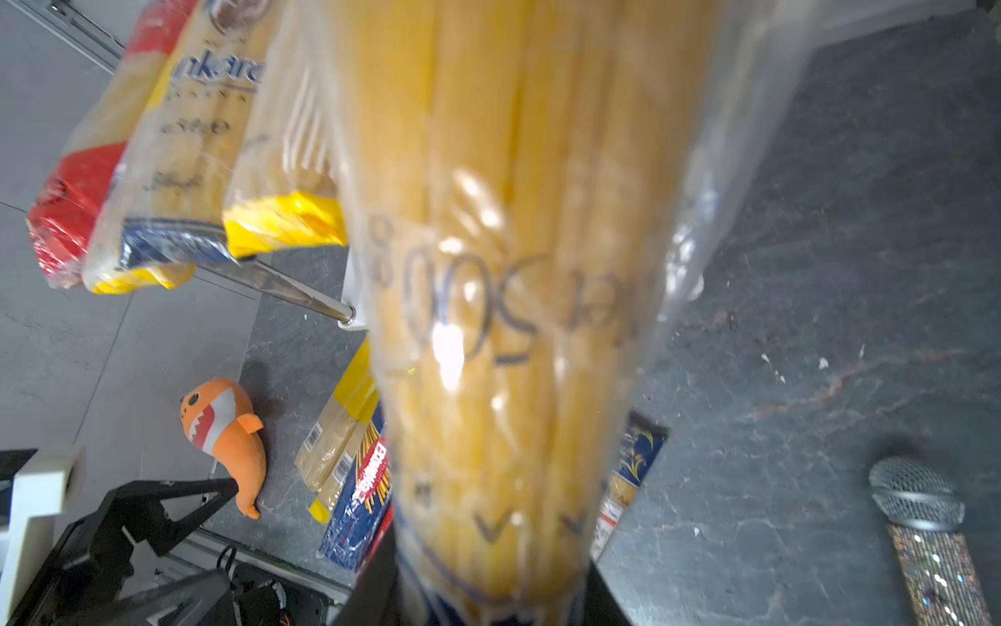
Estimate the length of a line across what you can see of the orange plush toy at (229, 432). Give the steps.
Actual size ≈ 18.6 cm
Edge pixels: (197, 388), (263, 480)
Size in the image = √((263 − 197)² + (480 − 388)²) = 113 px
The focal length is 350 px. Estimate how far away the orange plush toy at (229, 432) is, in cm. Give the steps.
Depth = focal length × actual size / size in the image = 350 × 18.6 / 113 = 57.6 cm
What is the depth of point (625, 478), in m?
0.372
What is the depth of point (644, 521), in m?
0.380
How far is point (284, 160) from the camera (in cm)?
16.1
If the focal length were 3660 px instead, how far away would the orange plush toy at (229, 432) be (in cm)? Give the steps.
Depth = focal length × actual size / size in the image = 3660 × 18.6 / 113 = 602.4 cm
